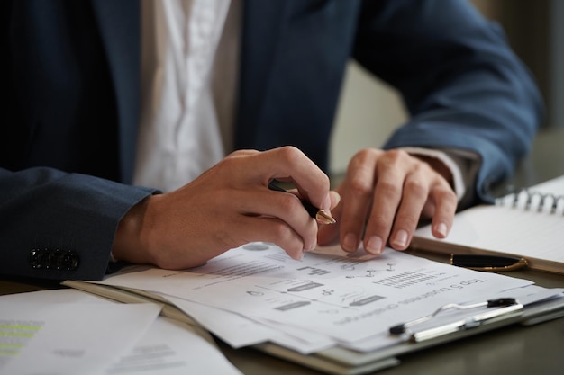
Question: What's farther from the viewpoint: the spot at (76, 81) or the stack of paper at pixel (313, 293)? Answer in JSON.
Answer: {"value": "spot at (76, 81)"}

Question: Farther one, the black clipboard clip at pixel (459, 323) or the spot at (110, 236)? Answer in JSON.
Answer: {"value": "spot at (110, 236)"}

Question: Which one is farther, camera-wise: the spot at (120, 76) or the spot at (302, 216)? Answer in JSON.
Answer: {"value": "spot at (120, 76)"}

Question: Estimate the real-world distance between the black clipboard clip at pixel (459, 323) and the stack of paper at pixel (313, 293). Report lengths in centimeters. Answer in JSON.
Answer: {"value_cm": 12.7}

